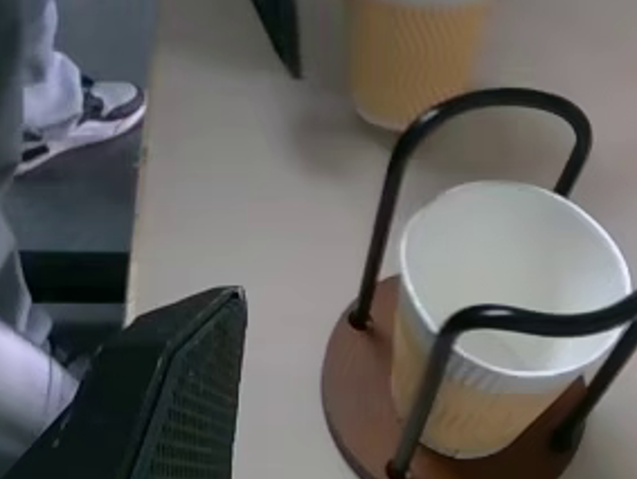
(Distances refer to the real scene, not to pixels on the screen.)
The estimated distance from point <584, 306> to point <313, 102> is 7.7 inches.
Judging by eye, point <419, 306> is 10.5 inches from the camera.
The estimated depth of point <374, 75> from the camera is 15.5 inches.
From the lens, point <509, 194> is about 11.2 inches away.
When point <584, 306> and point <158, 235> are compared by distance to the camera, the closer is point <584, 306>.
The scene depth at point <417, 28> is 14.6 inches.
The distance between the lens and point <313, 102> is 16.9 inches.
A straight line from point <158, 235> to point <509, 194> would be 6.2 inches long.
